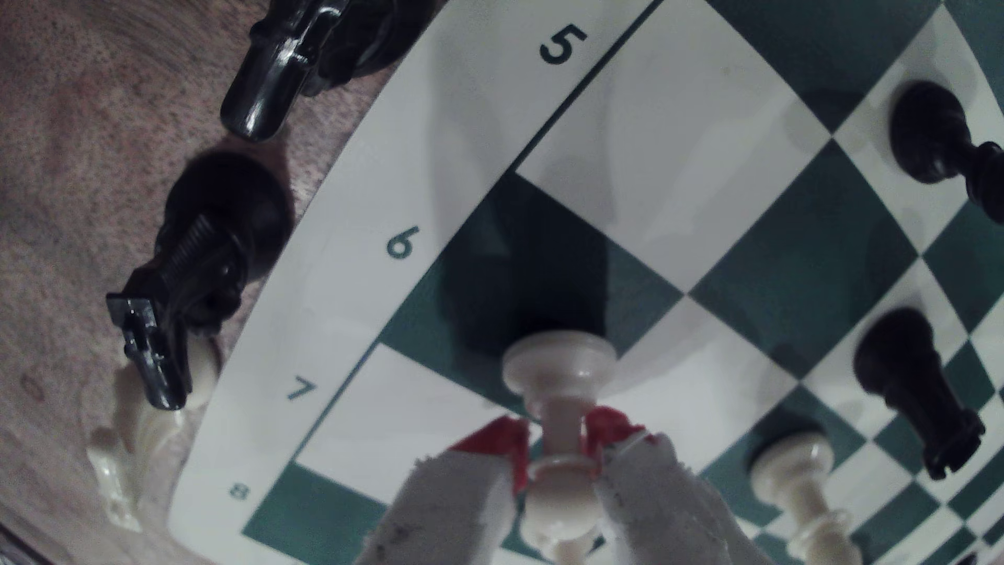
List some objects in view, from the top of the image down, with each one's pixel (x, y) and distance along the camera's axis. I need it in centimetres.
- black chess pawn: [931, 140]; 8.3 cm
- green and white chessboard: [714, 191]; 9.6 cm
- black chess pawn: [897, 360]; 10.9 cm

